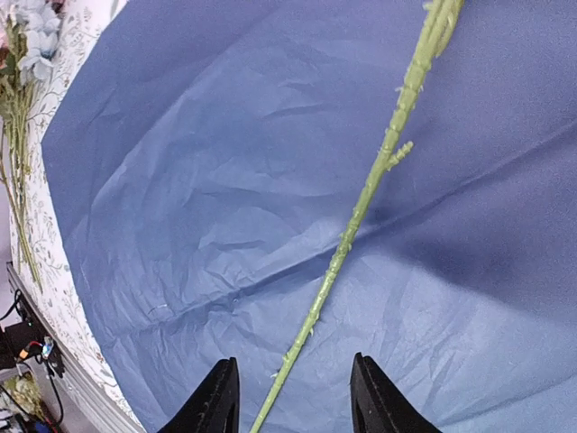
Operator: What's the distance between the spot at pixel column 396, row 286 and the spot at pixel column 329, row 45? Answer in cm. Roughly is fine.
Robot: About 12 cm.
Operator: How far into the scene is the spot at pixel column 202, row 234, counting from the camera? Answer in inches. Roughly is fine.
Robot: About 7 in.
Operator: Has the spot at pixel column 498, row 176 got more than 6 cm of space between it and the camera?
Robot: Yes.
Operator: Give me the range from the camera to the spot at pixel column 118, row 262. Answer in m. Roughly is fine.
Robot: About 0.24 m.
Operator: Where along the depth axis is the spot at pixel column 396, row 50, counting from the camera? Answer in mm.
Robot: About 127 mm.
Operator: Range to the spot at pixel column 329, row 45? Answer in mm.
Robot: About 141 mm.
